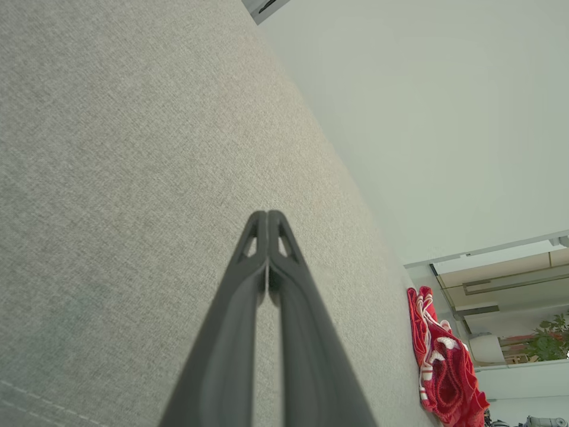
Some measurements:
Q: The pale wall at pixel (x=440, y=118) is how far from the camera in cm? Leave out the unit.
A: 70.4
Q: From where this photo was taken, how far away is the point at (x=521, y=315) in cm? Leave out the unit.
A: 321.3
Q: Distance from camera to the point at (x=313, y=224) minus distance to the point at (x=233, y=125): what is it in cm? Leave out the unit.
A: 6.4
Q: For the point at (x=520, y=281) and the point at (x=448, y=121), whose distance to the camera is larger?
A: point at (x=520, y=281)
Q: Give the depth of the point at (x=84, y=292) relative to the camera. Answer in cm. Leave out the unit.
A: 12.7
